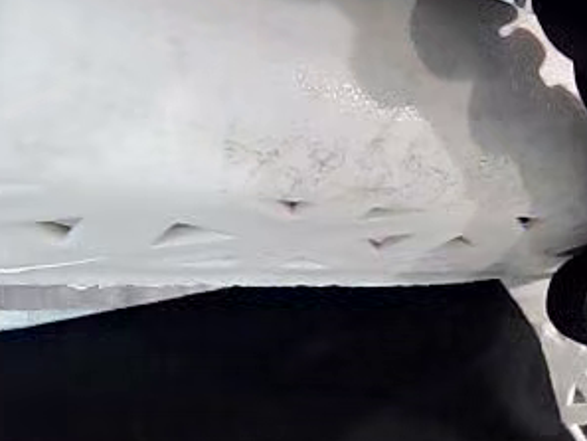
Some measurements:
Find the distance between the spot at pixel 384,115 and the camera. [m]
That's 0.065 metres.
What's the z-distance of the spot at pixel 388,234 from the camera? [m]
Estimated at 0.079 metres.
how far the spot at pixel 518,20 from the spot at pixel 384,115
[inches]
approx 0.9 inches
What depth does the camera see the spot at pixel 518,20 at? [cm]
Looks like 7.1 centimetres.
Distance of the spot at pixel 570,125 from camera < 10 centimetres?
yes
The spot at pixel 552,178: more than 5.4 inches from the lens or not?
no
